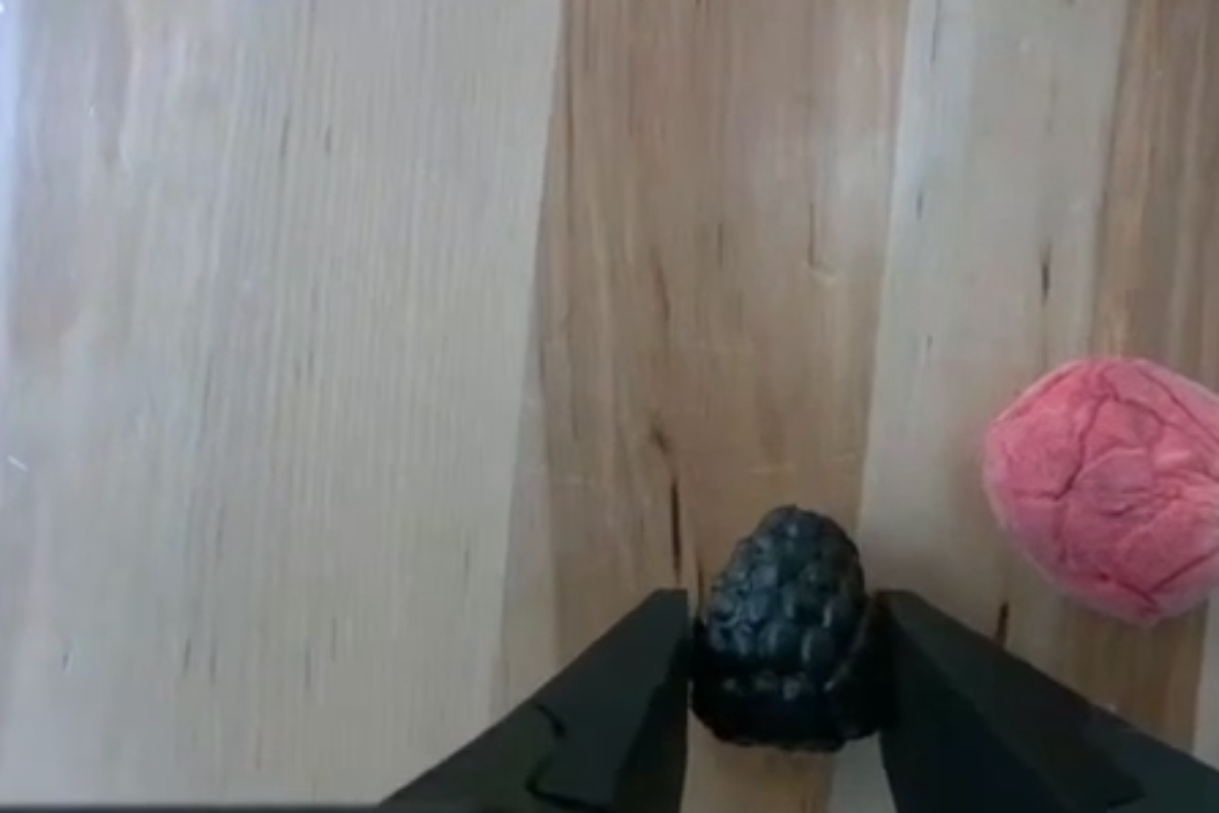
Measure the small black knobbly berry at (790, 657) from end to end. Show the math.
Actual size ≈ 2.7 cm
Edge pixels: (790, 506), (790, 748)
Size in the image = 748 − 506 = 242 px
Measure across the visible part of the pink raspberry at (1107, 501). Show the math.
Actual size ≈ 2.5 cm
Edge pixels: (1062, 585), (1176, 375)
Size in the image = √((1176 − 1062)² + (585 − 375)²) = 239 px
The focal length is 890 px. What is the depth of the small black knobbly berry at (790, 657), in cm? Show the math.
Depth = focal length × actual size ÷ size in the image = 890 × 2.7 ÷ 242 = 9.9 cm
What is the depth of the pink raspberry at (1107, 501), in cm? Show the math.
Depth = focal length × actual size ÷ size in the image = 890 × 2.5 ÷ 239 = 9.3 cm
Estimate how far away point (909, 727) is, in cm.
9.1
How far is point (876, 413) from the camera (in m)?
0.110
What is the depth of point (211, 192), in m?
0.114
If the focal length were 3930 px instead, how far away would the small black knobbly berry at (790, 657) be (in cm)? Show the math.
Depth = focal length × actual size ÷ size in the image = 3930 × 2.7 ÷ 242 = 43.8 cm
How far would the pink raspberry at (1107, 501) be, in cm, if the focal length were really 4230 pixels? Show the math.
Depth = focal length × actual size ÷ size in the image = 4230 × 2.5 ÷ 239 = 44.2 cm
